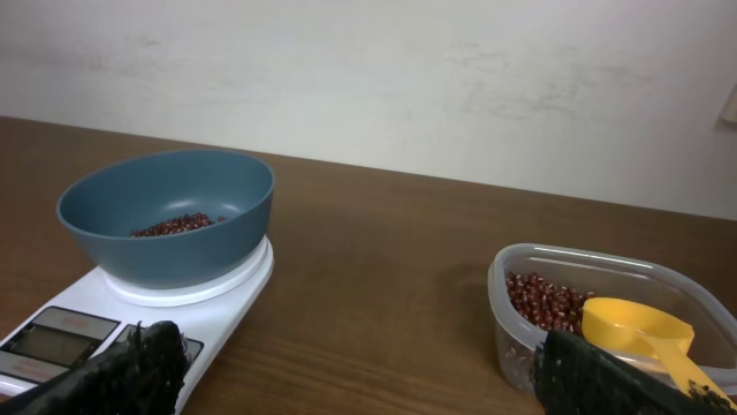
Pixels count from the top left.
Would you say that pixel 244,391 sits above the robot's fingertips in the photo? no
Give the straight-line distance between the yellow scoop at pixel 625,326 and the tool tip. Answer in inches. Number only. 9.5
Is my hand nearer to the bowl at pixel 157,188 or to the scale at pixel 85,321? scale
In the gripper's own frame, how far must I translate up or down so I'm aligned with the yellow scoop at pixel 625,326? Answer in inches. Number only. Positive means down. 4.2
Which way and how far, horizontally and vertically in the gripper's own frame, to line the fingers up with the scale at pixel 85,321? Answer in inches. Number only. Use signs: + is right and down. (-8.7, 5.2)
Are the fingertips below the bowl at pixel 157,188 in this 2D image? yes
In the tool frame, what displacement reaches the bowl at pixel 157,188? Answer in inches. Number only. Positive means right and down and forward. (-8.5, 2.8, 11.1)
